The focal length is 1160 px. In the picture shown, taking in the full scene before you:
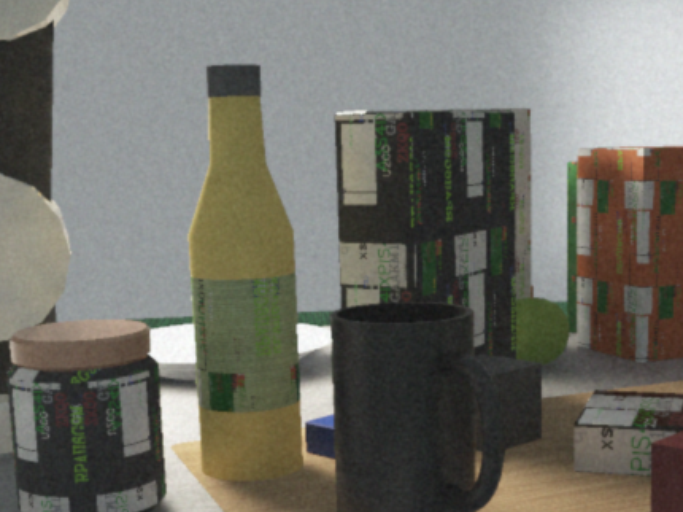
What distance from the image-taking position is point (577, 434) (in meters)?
0.641

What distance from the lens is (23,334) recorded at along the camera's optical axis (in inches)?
23.36

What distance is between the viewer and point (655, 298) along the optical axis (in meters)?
0.939

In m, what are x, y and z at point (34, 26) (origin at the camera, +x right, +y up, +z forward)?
(-0.184, 0.137, 0.714)

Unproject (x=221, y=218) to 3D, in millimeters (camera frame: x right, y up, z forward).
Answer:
(-66, 20, 641)

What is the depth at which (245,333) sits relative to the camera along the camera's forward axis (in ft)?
2.107

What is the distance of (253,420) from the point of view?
2.125 ft

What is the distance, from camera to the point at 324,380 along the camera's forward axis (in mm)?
915

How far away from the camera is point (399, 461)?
1.715 ft

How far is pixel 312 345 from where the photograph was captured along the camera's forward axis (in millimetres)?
993

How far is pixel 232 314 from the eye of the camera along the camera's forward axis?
0.641 m

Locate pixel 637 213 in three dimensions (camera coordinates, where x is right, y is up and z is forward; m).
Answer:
(0.240, 0.034, 0.933)
